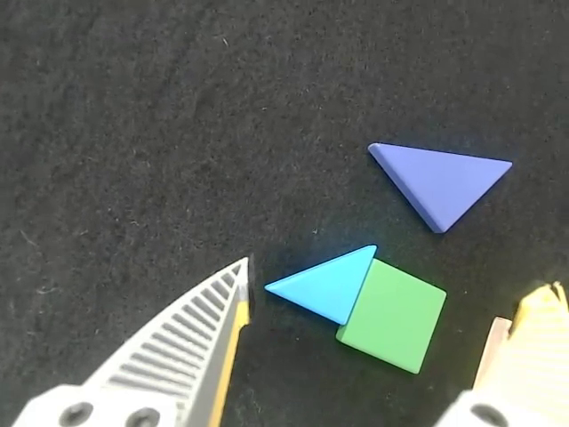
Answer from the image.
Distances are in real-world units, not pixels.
Give an estimate of the distance between the spot at 479,106 and the spot at 94,131.

16.3 centimetres.

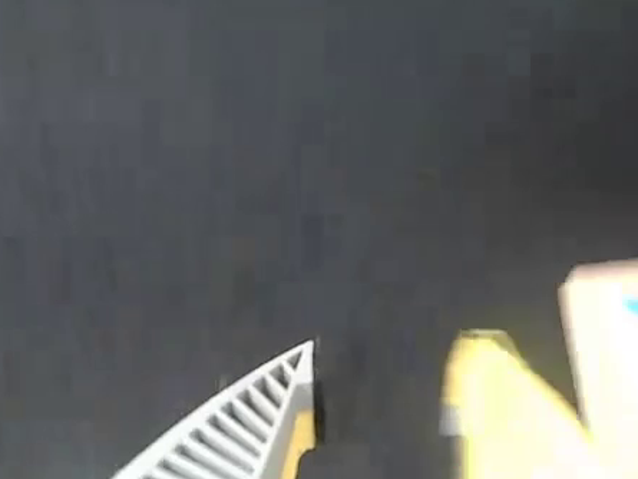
Give an estimate of the distance between the spot at 482,101 and the spot at 0,400.

21.4 centimetres.

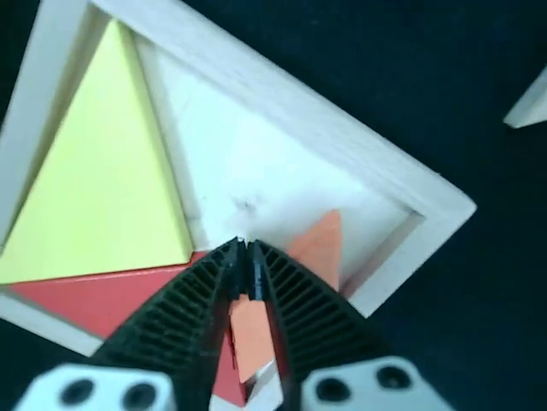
Give an estimate of the distance between the spot at 363,193 and the spot at 166,131.

6.2 centimetres.

